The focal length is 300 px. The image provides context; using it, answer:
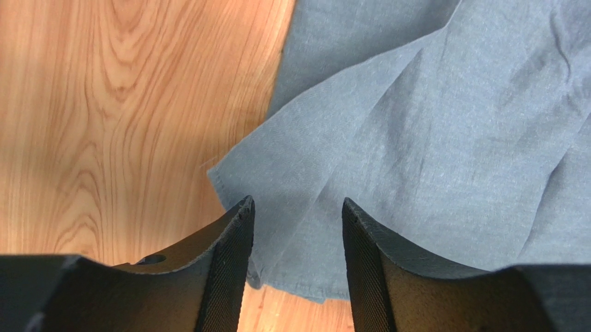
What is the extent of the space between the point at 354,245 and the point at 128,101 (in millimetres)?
154

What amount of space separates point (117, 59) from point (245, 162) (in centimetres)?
9.3

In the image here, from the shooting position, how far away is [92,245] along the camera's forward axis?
0.196m

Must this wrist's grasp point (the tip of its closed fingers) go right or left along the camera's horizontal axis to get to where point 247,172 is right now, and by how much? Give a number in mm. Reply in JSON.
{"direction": "left", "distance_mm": 31}

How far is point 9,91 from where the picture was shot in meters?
0.164

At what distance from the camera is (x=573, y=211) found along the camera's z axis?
25.9 cm

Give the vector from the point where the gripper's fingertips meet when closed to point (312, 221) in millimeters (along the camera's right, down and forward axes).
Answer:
(10, 19, 66)

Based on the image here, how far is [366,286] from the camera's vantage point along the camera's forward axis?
0.310ft

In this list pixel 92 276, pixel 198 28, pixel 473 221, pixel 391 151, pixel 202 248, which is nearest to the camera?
pixel 92 276

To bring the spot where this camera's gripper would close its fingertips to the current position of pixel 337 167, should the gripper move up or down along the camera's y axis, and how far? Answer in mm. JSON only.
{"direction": "up", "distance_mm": 20}

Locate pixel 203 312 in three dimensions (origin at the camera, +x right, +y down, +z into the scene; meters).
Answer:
(-0.023, 0.034, 0.070)

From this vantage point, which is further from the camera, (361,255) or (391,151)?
(391,151)

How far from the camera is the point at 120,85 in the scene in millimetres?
173

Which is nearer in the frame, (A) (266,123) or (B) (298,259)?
(A) (266,123)

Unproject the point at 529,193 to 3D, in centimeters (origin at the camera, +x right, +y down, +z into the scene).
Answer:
(19.0, 2.0, 24.5)

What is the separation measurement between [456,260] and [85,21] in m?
0.305

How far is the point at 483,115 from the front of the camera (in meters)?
0.216

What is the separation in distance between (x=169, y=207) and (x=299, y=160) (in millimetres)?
92

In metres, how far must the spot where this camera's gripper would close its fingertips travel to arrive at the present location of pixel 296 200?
0.048

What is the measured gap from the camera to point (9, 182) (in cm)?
17.7

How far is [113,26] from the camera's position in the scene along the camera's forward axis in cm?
16.5

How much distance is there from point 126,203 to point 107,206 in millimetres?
12

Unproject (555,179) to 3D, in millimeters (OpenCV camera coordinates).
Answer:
(215, 9, 250)

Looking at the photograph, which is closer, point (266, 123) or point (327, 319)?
point (266, 123)

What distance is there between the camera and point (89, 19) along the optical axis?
16.2cm

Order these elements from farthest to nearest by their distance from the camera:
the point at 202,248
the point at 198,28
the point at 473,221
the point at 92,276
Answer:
the point at 473,221
the point at 198,28
the point at 202,248
the point at 92,276

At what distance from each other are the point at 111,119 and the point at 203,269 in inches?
5.86
